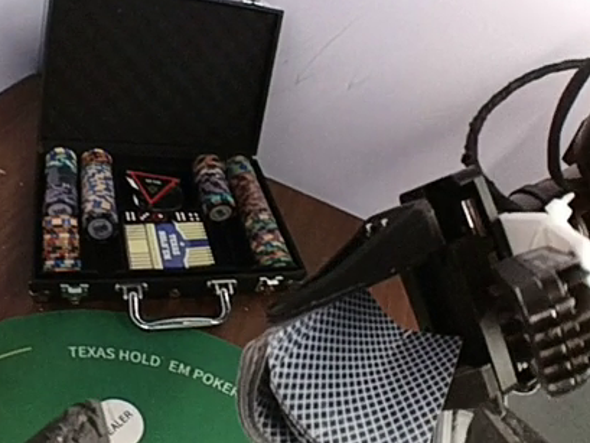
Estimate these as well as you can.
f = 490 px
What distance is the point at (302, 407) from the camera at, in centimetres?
14.6 centimetres

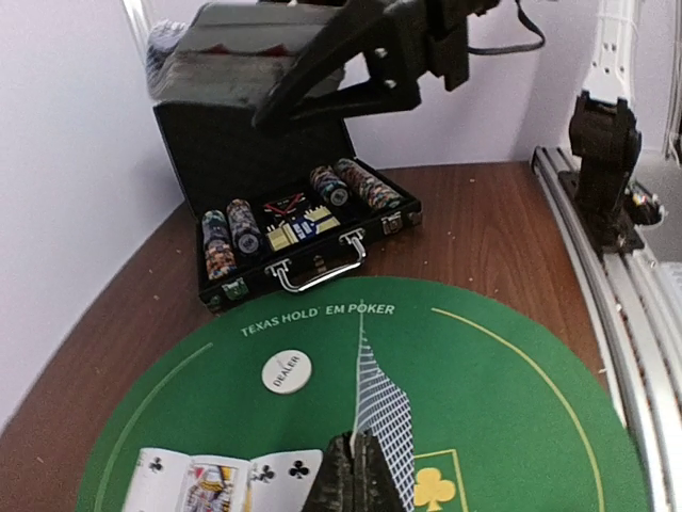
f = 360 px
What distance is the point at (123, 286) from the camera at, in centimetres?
51.3 centimetres

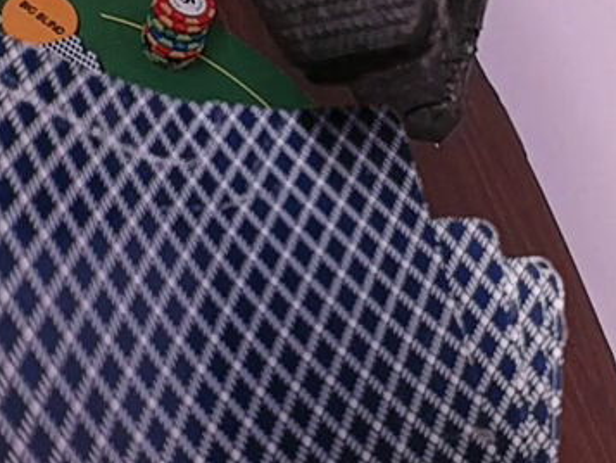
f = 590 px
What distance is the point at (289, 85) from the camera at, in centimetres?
41.2 centimetres

